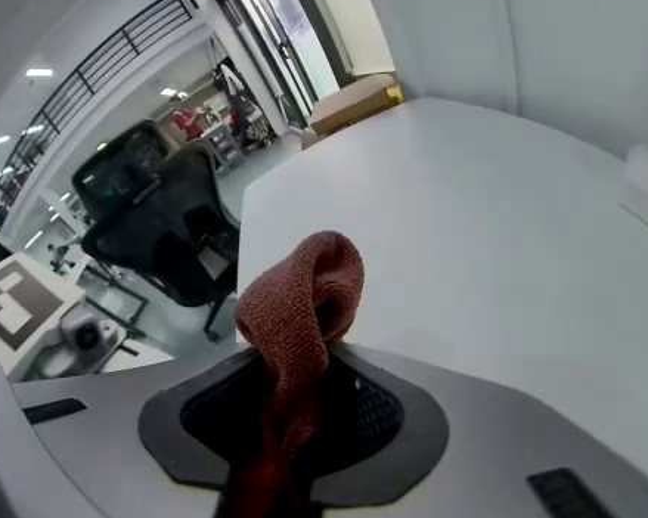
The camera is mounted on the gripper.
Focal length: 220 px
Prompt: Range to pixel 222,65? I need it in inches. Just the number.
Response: 95

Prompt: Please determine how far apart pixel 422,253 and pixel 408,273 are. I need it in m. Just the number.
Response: 0.03

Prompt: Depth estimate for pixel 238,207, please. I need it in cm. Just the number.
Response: 228

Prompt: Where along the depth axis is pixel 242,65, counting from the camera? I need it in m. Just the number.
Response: 2.54

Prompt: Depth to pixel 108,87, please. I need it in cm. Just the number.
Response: 223

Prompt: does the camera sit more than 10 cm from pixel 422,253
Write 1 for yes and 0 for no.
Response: 1

